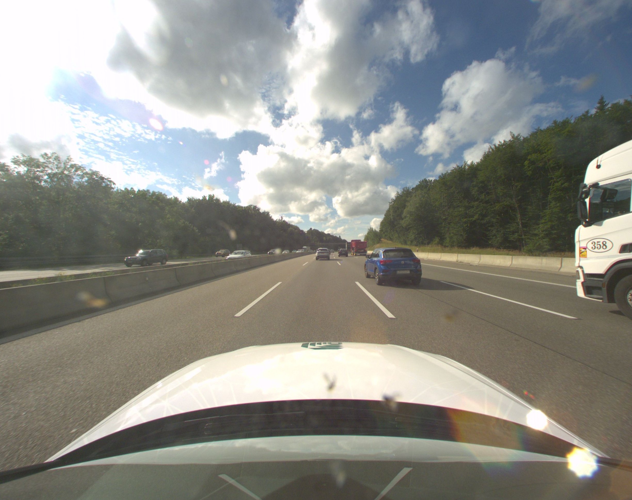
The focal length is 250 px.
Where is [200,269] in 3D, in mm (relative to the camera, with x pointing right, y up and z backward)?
(-6002, -1011, -13118)

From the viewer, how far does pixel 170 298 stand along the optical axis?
819cm

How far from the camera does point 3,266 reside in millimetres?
22273

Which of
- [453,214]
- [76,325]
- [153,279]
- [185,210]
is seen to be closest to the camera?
[76,325]

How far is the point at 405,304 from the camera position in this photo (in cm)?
676

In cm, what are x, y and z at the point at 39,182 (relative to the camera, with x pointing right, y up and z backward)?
(-3747, 899, -3434)

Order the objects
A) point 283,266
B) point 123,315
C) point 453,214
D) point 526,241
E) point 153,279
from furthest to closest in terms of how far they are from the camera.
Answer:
point 453,214 → point 526,241 → point 283,266 → point 153,279 → point 123,315

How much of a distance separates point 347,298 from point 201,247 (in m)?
65.4

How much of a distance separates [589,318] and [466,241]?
5881 cm

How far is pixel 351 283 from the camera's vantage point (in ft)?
35.7

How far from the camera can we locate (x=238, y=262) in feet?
61.9

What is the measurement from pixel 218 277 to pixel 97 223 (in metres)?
39.1

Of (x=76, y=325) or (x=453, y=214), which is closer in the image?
(x=76, y=325)

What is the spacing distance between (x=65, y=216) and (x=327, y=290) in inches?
1769

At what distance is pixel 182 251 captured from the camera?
58.6 metres

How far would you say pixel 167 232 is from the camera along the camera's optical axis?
166 feet

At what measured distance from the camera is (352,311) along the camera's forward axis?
6.09 meters

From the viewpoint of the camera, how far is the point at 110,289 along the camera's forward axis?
7.66 metres

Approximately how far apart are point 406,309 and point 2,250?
131ft

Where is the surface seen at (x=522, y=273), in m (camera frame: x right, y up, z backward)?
(11.44, -1.26, -13.73)

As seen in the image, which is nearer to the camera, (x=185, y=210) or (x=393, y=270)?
(x=393, y=270)

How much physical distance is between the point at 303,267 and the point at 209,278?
8.95 meters

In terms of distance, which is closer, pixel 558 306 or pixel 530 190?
pixel 558 306
